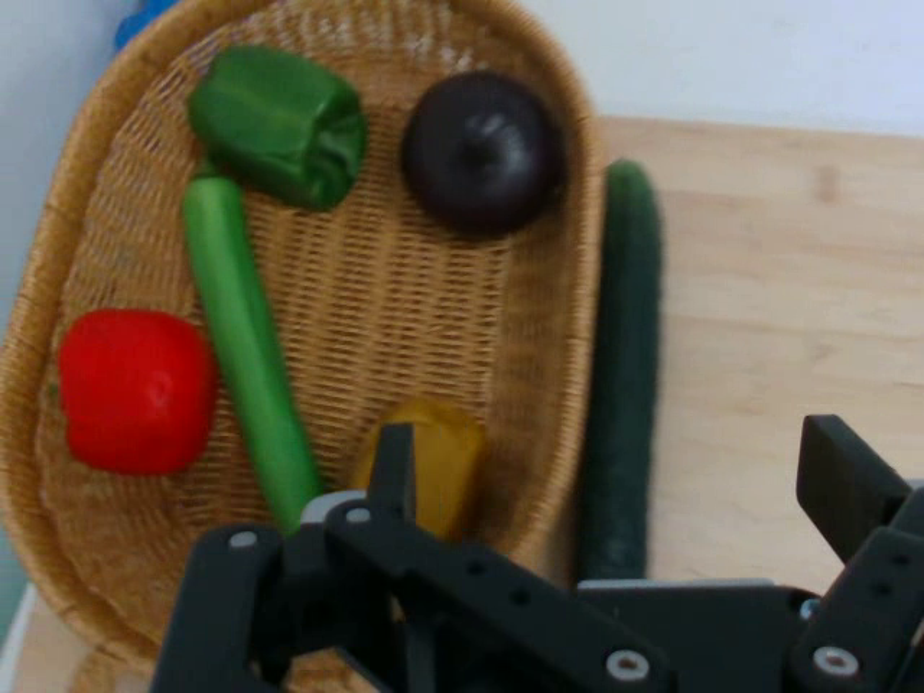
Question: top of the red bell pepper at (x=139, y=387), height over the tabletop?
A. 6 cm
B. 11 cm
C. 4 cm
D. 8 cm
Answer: D. 8 cm

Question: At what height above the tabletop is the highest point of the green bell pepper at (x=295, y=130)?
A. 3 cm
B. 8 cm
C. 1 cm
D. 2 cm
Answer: B. 8 cm

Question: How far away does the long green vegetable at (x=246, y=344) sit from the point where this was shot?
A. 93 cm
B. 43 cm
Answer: B. 43 cm

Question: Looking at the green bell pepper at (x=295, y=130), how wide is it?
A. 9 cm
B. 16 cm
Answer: A. 9 cm

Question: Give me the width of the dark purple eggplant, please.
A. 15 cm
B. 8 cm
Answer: B. 8 cm

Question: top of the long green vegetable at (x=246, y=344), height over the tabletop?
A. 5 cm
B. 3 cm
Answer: A. 5 cm

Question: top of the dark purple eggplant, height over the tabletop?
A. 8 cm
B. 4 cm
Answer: A. 8 cm

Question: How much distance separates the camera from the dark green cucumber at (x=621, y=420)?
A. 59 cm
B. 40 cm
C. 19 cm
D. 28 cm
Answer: B. 40 cm

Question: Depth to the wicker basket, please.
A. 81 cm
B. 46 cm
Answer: B. 46 cm

